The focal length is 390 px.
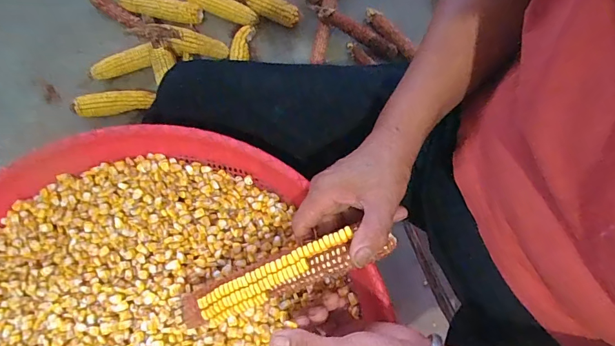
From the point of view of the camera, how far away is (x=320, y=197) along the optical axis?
33.8 cm

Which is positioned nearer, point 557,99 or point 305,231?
point 557,99

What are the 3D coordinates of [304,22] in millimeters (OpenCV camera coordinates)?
(-7, -357, 942)

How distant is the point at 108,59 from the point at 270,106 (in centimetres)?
61.3

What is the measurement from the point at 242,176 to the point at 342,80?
0.540ft

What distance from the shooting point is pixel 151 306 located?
38.4 cm

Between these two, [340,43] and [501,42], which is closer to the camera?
[501,42]

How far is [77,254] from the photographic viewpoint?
1.309 feet

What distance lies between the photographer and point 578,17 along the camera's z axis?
215 millimetres

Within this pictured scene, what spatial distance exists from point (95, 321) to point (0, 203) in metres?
0.156

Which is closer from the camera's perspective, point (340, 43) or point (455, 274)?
point (455, 274)

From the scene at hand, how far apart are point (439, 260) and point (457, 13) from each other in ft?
0.763

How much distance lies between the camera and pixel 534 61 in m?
0.256

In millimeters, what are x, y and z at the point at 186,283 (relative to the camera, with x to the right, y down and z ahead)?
(-124, 113, 393)

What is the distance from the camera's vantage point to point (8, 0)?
1.193 metres

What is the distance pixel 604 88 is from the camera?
210 mm

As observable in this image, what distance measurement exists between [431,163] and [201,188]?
0.806ft

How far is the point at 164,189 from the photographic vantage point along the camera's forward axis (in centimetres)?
41.8

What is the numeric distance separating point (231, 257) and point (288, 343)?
0.419ft

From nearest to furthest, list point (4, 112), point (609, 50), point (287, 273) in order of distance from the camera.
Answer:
1. point (609, 50)
2. point (287, 273)
3. point (4, 112)

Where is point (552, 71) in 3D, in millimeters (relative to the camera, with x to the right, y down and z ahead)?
(146, -60, 237)

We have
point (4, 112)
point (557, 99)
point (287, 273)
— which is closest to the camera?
point (557, 99)

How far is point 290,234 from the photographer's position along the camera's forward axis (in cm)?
40.8
